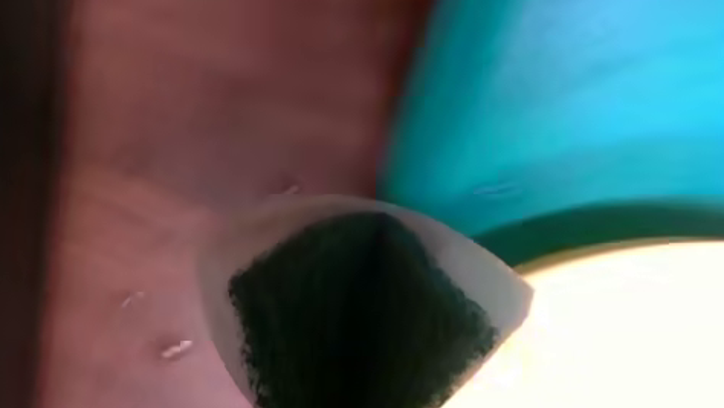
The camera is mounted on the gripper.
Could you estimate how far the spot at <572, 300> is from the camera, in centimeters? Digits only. 13.7
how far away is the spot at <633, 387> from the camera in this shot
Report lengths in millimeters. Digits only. 144
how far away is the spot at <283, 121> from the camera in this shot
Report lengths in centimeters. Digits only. 12.9
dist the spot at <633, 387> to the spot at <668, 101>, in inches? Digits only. 3.2
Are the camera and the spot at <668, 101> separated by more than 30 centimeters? nope
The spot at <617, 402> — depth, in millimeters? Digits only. 147
